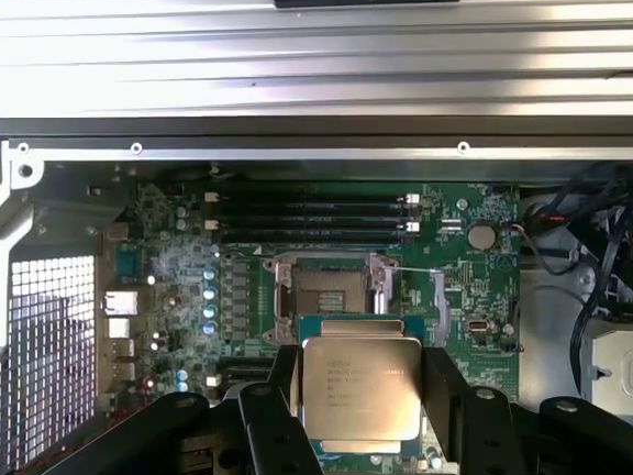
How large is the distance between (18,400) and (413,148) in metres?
0.242

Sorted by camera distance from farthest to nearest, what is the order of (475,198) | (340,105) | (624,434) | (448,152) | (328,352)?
(340,105) > (475,198) > (448,152) > (328,352) > (624,434)

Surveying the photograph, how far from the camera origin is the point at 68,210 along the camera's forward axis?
0.771 feet

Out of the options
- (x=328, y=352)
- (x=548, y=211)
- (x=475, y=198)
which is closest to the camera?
(x=328, y=352)

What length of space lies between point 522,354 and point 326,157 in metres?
0.254

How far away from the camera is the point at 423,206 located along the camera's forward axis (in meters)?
0.326

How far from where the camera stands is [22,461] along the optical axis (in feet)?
0.781

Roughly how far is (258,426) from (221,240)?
25.4 cm

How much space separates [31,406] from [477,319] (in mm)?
294

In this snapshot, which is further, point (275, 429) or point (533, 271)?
point (533, 271)

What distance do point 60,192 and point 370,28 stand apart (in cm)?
26.2

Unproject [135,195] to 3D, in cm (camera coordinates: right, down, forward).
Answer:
(-14.1, -3.3, 33.8)

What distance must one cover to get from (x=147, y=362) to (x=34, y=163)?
0.195m

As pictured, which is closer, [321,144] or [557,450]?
[557,450]

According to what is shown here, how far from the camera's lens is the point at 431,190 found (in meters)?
0.326

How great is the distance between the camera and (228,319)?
1.094ft

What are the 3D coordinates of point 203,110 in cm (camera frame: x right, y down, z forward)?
(-9.3, -10.5, 35.8)

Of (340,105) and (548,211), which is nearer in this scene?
(548,211)

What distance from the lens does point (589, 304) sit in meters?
0.276

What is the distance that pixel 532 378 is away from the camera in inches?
13.18

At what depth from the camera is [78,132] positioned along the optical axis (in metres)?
0.185

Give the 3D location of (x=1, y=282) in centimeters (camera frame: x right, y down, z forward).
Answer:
(-15.1, 2.1, 20.7)

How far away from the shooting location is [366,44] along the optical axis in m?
0.350
